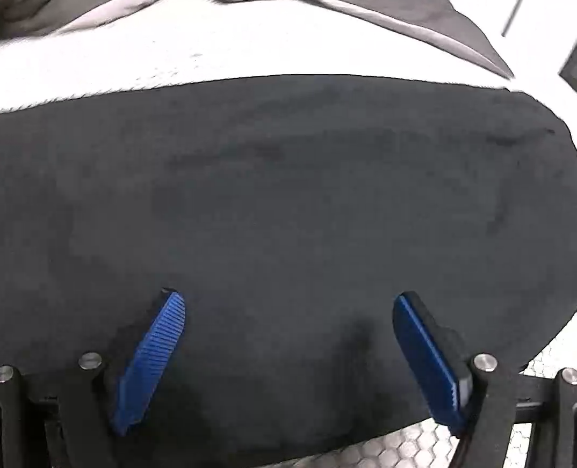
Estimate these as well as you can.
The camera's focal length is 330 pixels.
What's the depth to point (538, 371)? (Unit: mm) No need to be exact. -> 168 mm.
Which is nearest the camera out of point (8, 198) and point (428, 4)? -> Point (8, 198).
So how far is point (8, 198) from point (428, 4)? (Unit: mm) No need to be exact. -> 893 mm.
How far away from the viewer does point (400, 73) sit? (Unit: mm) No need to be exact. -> 426 mm.
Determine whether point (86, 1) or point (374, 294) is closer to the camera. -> Point (374, 294).
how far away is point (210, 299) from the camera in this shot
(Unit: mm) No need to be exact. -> 146 mm.
